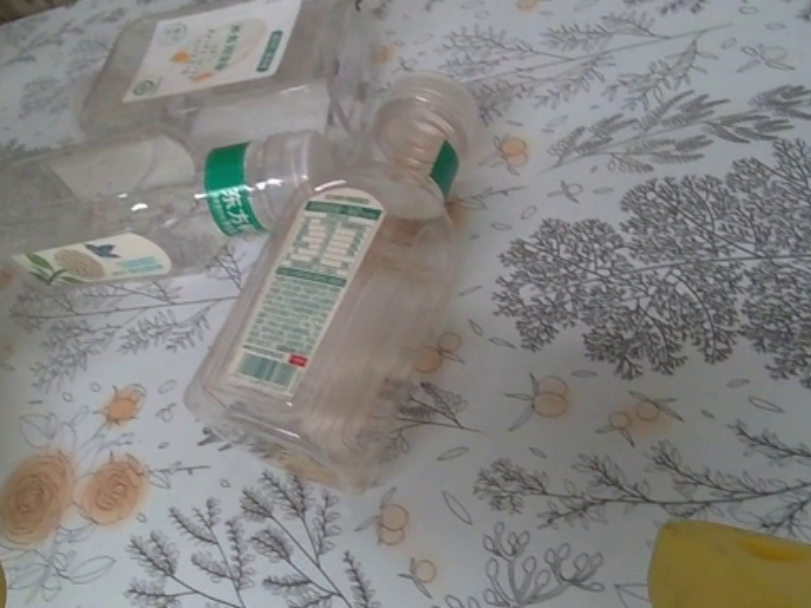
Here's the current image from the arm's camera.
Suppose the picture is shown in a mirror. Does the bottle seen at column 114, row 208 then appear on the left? No
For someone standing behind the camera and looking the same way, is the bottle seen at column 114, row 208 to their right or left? Left
